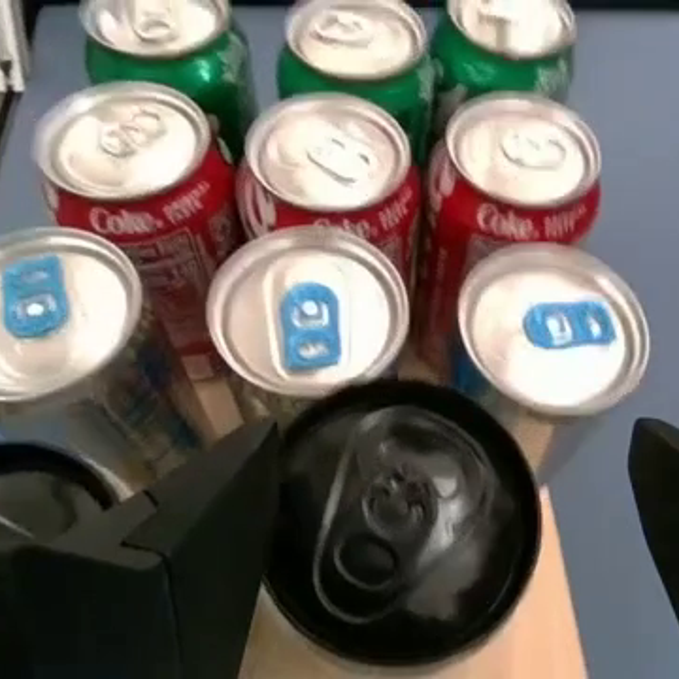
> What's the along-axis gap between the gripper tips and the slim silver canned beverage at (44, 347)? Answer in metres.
Roughly 0.043 m.
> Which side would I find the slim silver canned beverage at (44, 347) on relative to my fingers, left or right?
Confirmed: left.
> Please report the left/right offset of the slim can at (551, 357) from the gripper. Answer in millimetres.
28 mm right or so.
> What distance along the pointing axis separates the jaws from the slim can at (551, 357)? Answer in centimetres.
The slim can at (551, 357): 5.5 cm.
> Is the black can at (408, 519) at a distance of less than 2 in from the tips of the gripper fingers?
Yes
